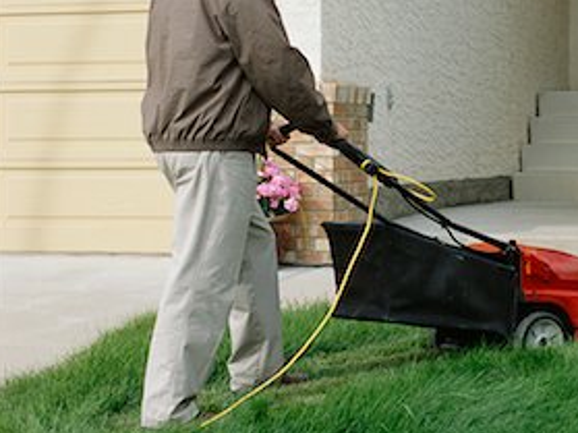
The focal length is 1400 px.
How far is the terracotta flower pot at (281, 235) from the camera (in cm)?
865.6
